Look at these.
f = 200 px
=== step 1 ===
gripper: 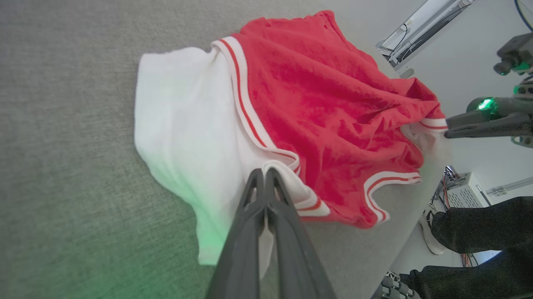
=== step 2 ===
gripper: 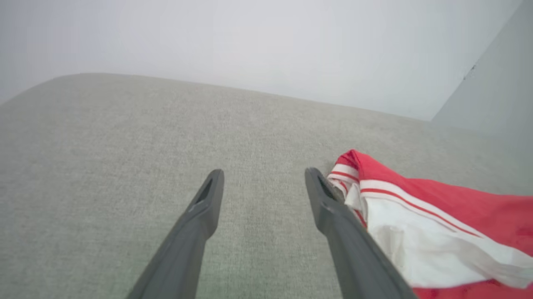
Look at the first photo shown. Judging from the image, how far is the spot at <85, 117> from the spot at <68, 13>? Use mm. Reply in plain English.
The segment joining the spot at <85, 117> and the spot at <68, 13> has a length of 93 mm.
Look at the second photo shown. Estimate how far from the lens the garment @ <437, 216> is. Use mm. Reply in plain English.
Measured from the camera, the garment @ <437, 216> is 175 mm away.
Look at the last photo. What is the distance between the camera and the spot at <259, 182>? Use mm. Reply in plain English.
The distance from the camera to the spot at <259, 182> is 215 mm.
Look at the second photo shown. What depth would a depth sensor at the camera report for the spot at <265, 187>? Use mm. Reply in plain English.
The spot at <265, 187> appears at a camera distance of 211 mm.
